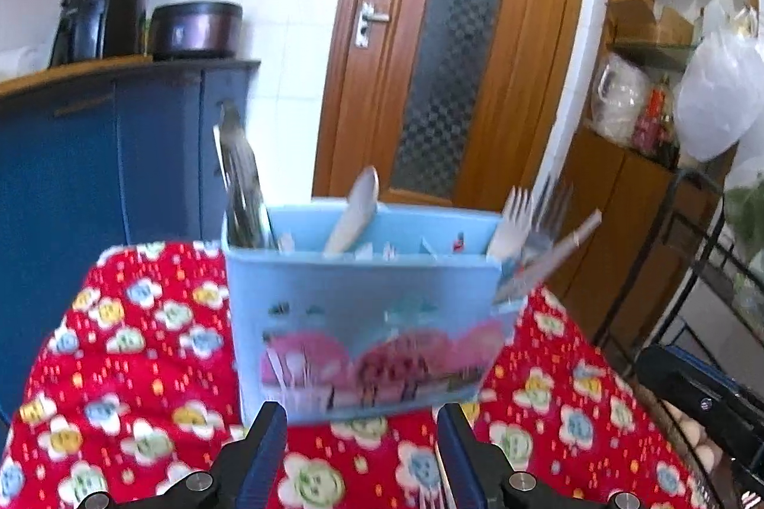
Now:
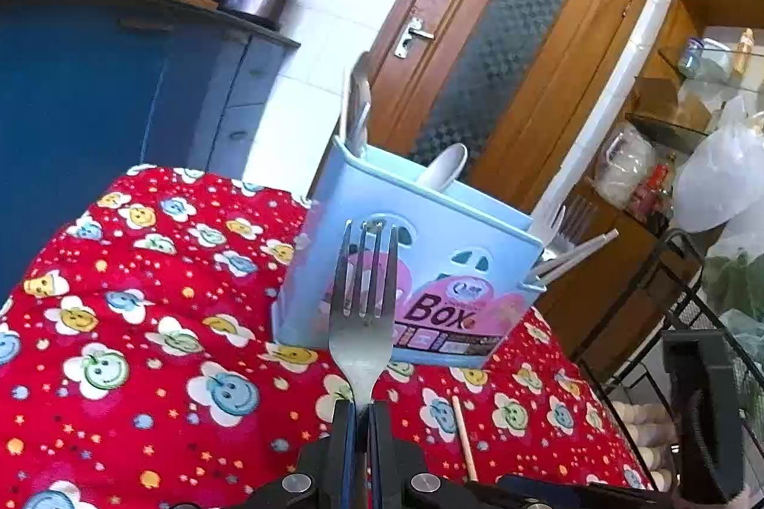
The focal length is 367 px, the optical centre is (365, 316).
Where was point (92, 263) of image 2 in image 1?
[70, 379]
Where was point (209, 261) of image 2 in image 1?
[175, 348]
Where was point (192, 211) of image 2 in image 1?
[158, 291]
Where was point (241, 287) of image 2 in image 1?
[206, 368]
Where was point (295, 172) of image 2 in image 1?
[295, 187]
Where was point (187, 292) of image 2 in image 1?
[157, 387]
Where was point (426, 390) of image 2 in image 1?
[403, 446]
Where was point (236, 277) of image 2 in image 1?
[201, 359]
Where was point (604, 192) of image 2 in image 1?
[606, 132]
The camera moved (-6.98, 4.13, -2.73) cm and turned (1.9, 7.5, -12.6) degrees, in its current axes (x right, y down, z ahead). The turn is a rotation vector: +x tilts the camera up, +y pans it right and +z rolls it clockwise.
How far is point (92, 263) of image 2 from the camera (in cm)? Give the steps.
In image 1: (70, 379)
Lens distortion: too large to triangulate
Depth ≈ 21.9 cm
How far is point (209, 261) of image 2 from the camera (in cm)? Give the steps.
In image 1: (175, 348)
Lens distortion: too large to triangulate
Depth ≈ 28.7 cm
